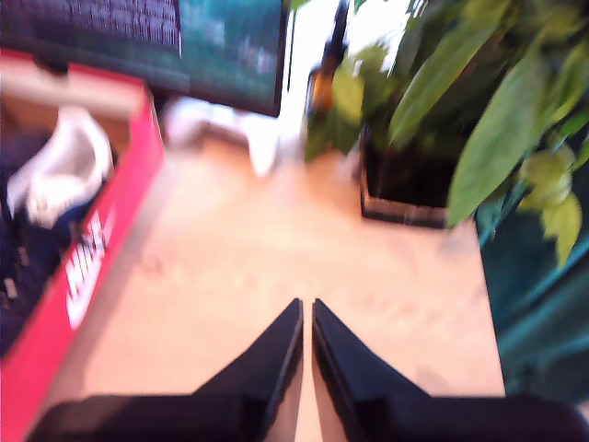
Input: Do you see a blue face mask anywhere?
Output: No
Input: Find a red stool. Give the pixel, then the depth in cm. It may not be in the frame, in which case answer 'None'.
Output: None
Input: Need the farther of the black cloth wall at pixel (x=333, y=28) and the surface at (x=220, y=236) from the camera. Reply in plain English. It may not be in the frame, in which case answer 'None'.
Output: None
